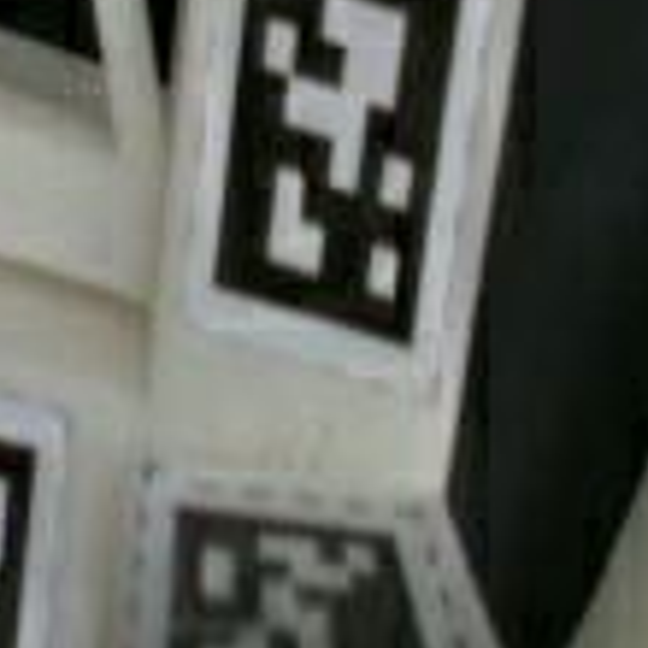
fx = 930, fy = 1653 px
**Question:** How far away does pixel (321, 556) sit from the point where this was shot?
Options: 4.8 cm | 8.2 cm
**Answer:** 8.2 cm

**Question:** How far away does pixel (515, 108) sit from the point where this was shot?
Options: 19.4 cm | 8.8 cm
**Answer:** 19.4 cm

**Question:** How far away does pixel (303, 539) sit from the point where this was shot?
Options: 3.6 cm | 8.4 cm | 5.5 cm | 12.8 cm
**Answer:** 8.4 cm

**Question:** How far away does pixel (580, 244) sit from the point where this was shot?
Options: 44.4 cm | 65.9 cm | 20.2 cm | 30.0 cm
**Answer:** 20.2 cm

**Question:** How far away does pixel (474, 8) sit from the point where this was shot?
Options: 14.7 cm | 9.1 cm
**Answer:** 9.1 cm

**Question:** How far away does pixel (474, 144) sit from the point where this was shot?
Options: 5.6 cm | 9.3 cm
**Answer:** 9.3 cm

